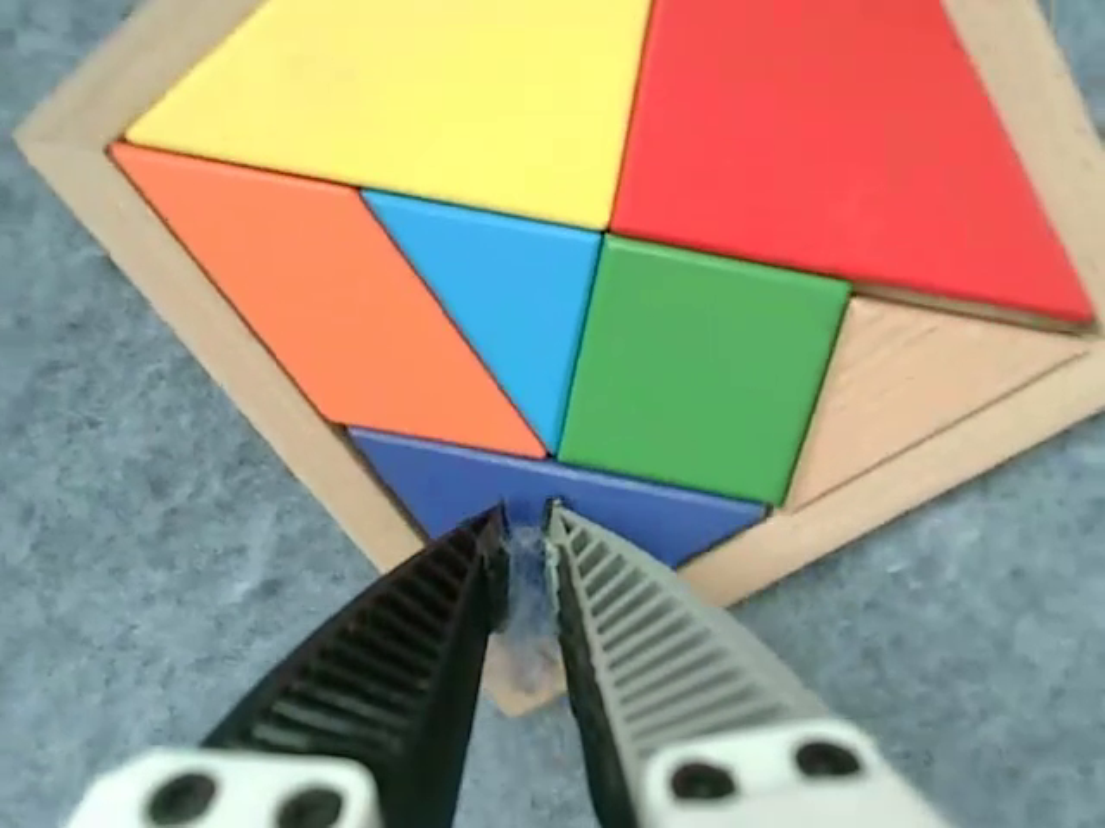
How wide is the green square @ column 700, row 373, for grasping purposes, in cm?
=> 3.5 cm
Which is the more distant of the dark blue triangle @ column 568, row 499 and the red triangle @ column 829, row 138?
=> the dark blue triangle
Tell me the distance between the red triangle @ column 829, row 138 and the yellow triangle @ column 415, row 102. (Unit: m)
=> 0.055 m
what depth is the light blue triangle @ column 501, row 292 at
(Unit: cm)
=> 11.3 cm
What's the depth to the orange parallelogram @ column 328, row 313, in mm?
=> 116 mm
